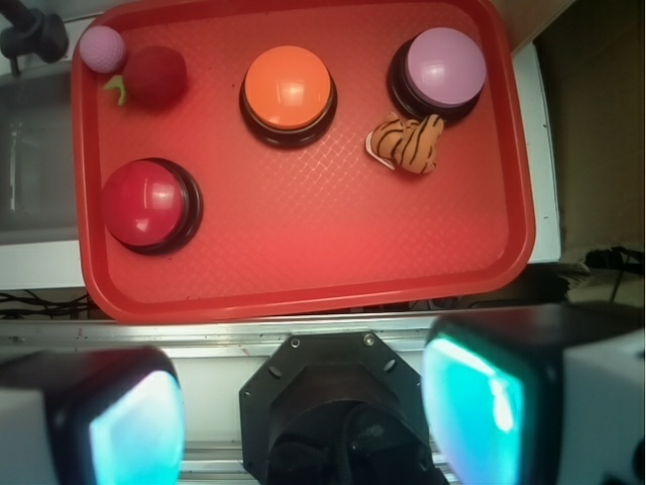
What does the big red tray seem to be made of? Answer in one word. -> Plastic
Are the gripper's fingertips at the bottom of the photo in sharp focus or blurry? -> Blurry
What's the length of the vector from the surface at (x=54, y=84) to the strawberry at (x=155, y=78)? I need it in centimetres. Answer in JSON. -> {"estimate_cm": 14.2}
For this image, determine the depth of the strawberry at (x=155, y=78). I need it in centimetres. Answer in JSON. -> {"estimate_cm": 29.0}
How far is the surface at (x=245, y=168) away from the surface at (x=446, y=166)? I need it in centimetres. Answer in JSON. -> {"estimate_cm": 19.8}
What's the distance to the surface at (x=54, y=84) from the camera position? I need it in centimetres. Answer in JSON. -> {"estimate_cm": 32.9}
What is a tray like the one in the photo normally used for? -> Carrying food and drinks
